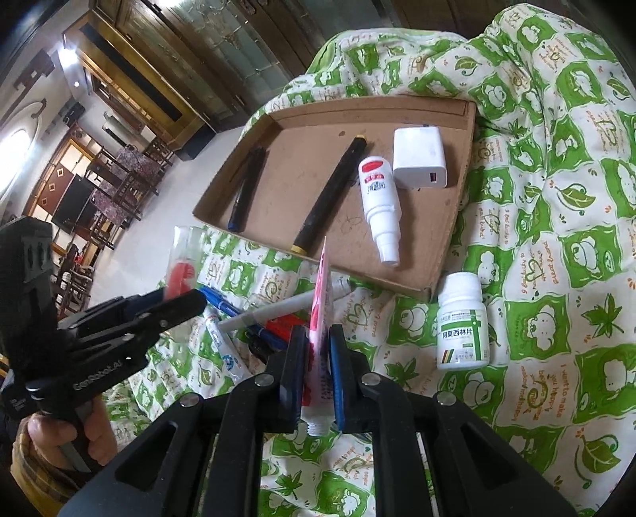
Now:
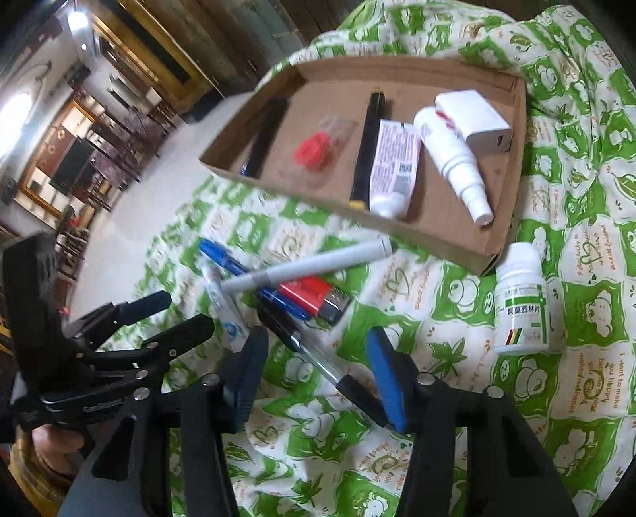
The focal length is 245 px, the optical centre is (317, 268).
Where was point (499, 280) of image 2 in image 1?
[439, 307]
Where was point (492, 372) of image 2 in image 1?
[439, 386]
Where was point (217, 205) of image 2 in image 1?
[211, 254]
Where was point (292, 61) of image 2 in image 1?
[267, 109]
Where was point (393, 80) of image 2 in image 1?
[357, 121]
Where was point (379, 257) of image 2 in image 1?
[341, 296]
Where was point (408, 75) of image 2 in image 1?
[369, 115]
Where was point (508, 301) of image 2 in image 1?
[443, 326]
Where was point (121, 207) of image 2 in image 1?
[123, 244]
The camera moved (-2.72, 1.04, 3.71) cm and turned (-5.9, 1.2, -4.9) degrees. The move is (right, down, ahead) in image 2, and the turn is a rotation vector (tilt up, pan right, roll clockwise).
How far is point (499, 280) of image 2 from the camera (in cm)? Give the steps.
Match in image 1: (439, 307)
Lens distortion: too large to triangulate
Depth by eye ≈ 10.7 cm
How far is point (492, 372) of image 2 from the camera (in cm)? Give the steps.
Match in image 1: (439, 386)
Lens distortion: too large to triangulate
Depth by eye ≈ 10.1 cm
